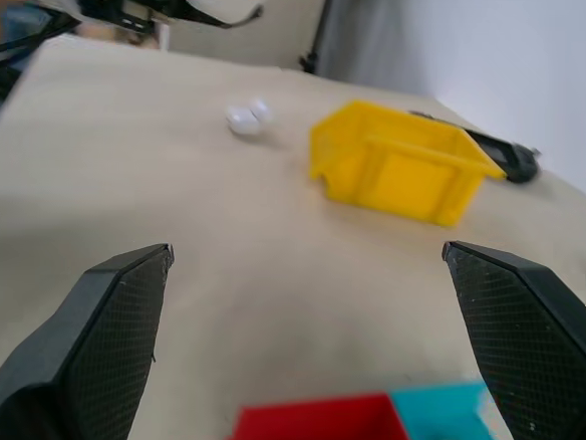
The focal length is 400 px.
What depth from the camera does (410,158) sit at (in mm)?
386

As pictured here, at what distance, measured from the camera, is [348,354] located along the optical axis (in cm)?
25.5

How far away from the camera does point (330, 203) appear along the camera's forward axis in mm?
410

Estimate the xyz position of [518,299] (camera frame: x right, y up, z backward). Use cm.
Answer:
(4.2, -1.5, -7.3)

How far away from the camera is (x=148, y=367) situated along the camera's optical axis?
84 millimetres

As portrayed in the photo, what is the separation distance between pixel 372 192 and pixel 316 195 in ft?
0.189

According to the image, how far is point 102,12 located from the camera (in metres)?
0.251

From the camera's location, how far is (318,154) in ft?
1.459

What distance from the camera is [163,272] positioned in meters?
0.097

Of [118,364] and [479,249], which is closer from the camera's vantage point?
[118,364]

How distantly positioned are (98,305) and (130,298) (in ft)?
0.036

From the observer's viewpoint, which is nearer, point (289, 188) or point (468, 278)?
point (468, 278)

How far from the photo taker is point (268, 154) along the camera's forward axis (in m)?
0.472

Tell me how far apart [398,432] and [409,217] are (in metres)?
0.281

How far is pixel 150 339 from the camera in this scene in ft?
0.282

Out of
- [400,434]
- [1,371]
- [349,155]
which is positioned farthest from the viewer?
[349,155]

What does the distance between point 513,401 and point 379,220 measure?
1.123 ft

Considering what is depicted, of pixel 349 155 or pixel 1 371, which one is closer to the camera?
pixel 1 371

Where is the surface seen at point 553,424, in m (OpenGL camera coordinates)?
(0.042, -0.033, -0.063)

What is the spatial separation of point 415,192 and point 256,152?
0.610 ft

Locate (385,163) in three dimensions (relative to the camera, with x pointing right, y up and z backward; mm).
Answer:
(91, 55, -389)

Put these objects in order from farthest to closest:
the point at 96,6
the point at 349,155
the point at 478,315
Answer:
the point at 349,155 → the point at 96,6 → the point at 478,315

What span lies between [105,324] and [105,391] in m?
0.011
